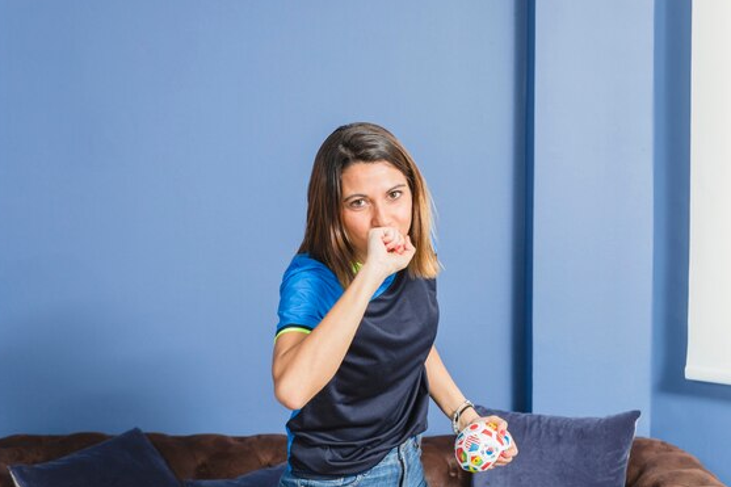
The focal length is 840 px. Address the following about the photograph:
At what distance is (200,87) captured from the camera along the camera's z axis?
10.4ft

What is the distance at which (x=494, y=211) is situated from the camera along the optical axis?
129 inches

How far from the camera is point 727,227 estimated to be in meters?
2.90

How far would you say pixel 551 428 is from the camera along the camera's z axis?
8.88 ft

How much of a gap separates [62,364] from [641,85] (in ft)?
7.83

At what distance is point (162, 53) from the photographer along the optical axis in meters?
3.15

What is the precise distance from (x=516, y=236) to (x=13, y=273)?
74.6 inches

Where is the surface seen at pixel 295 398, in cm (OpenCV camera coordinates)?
(-12, 27, 144)

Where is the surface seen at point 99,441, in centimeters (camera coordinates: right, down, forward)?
(-91, 68, 289)

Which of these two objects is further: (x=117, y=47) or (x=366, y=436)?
(x=117, y=47)

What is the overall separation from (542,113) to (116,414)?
6.39ft

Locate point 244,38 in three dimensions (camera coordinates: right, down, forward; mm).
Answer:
(-456, -774, 3178)

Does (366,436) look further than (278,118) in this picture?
No

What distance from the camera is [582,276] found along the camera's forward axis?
314cm

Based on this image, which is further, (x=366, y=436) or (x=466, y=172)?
(x=466, y=172)

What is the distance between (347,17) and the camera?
3208 mm

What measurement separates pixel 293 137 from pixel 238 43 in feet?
1.33

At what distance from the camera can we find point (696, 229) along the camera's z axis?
118 inches

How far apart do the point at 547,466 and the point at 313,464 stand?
4.11ft

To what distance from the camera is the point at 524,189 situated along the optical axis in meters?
3.28

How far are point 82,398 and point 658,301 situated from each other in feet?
7.21
